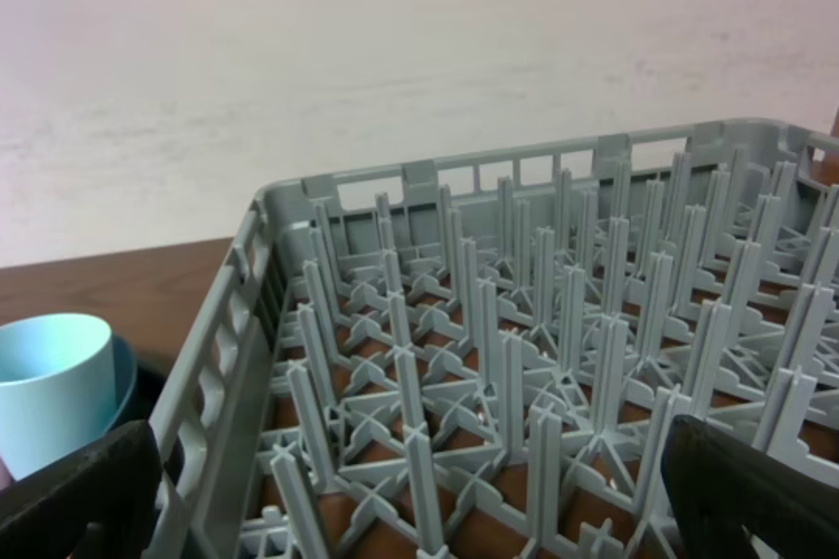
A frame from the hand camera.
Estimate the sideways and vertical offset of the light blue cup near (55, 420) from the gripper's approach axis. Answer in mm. 190 mm left / 110 mm down
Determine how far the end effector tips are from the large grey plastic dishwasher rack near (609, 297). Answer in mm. 315 mm
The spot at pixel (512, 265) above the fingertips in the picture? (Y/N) Y
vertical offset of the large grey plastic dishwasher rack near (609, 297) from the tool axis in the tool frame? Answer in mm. 96 mm down
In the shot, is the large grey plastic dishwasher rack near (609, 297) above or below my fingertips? above
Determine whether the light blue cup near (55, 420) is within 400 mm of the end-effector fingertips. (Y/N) Y
